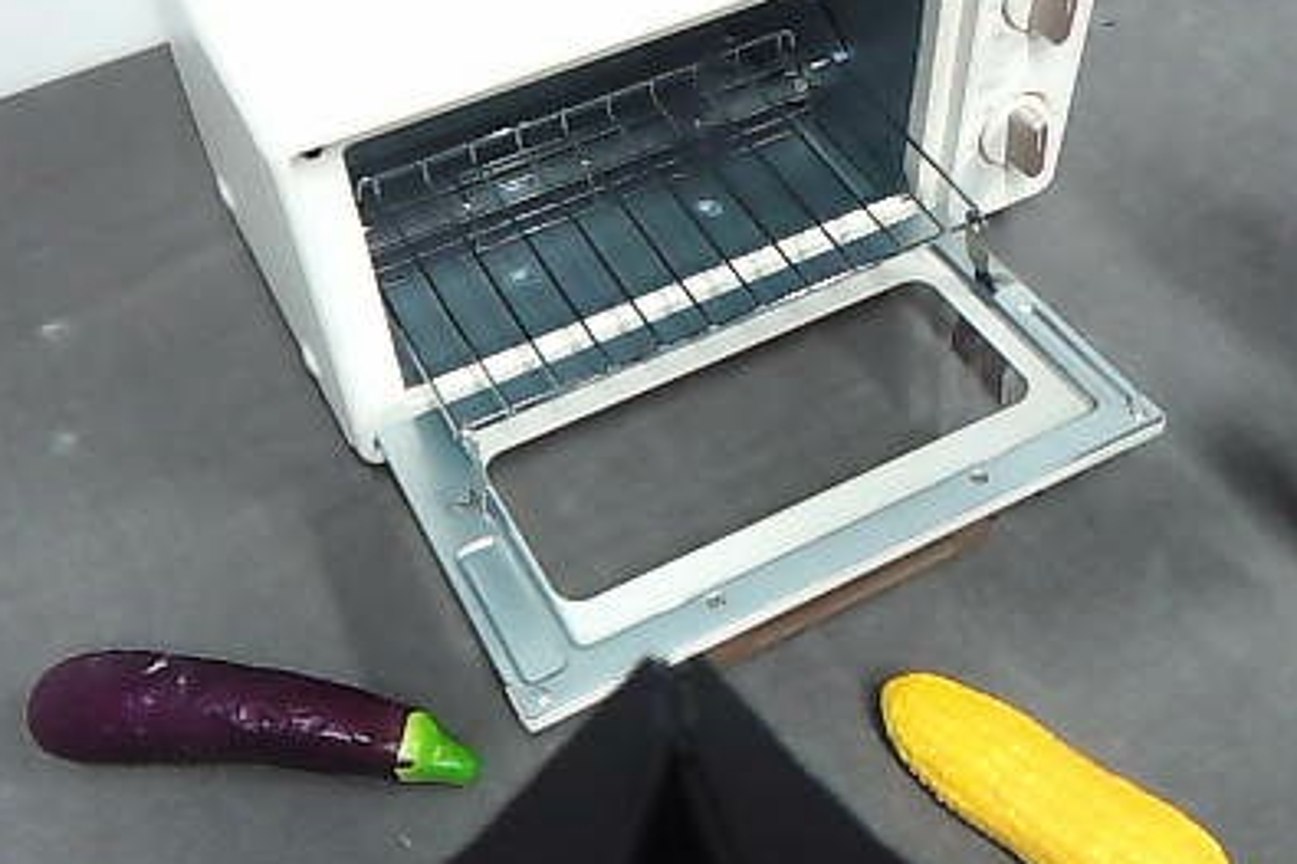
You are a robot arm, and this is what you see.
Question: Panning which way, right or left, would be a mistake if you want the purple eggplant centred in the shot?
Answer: right

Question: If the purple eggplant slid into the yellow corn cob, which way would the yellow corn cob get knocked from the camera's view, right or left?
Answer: right

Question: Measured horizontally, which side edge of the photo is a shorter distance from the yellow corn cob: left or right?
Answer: right

